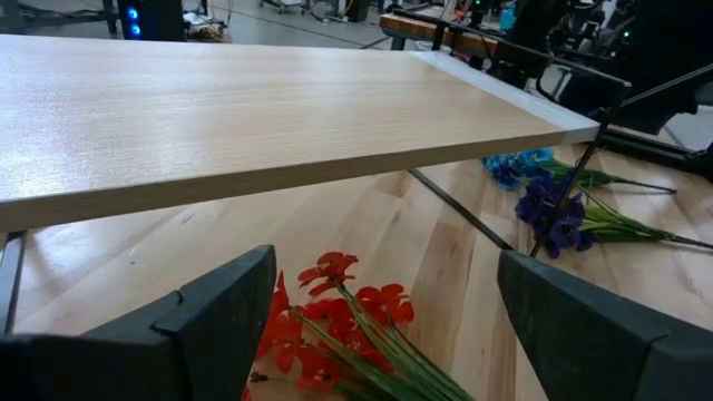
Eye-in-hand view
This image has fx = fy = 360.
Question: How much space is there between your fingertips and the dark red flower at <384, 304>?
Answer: around 14.9 cm

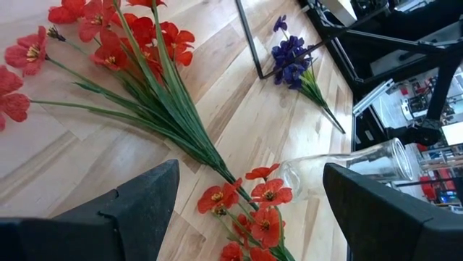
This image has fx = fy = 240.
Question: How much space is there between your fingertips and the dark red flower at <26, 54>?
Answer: around 17.1 cm

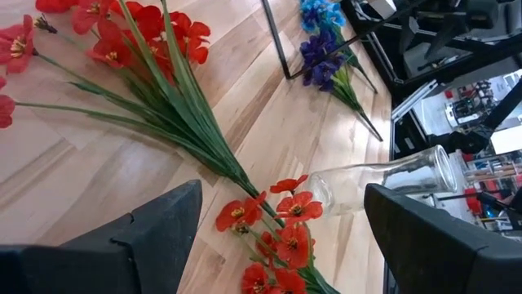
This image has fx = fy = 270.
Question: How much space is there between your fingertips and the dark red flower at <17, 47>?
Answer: around 17.2 cm

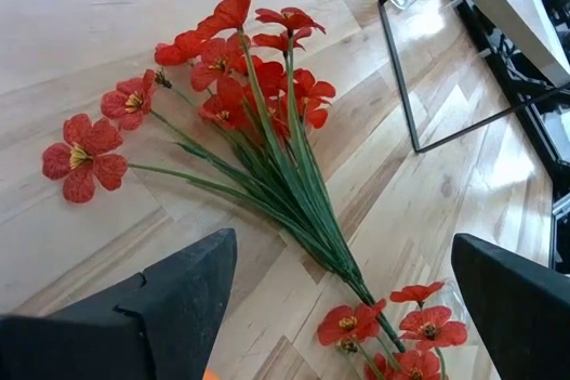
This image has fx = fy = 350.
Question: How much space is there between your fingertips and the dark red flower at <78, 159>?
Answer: around 12.6 cm

